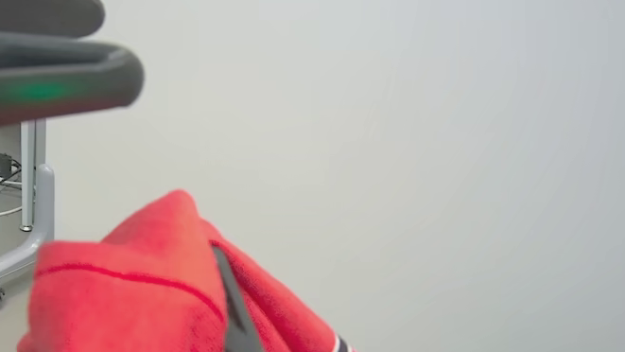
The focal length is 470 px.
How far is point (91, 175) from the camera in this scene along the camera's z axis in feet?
2.584

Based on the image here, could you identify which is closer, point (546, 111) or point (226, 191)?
point (546, 111)

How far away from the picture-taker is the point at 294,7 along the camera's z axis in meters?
0.615

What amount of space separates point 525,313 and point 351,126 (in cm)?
31.5

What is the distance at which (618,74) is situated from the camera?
0.542m

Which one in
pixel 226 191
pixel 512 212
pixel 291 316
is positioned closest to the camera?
pixel 291 316

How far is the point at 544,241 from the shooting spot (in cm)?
60.0

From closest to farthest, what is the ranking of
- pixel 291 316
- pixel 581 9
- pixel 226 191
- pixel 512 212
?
1. pixel 291 316
2. pixel 581 9
3. pixel 512 212
4. pixel 226 191

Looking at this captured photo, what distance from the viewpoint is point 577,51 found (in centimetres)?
54.8

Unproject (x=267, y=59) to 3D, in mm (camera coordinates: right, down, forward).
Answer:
(-63, -154, 640)

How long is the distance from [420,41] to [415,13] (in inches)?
1.18

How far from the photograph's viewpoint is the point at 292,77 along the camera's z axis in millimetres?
637

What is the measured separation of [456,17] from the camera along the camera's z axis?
0.571m

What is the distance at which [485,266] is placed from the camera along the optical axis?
62.6 cm

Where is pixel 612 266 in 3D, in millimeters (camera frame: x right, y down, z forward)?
(326, 103, 585)

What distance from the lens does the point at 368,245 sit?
663mm

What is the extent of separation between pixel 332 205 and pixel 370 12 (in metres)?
0.242

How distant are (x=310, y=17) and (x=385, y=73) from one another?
115 mm

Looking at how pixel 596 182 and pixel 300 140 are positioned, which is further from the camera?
pixel 300 140

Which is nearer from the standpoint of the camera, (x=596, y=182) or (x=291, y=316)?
(x=291, y=316)

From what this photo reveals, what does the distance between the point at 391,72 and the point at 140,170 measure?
417mm

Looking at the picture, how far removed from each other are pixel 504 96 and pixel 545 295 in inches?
9.54

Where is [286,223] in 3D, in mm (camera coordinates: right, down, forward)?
(-40, 70, 692)
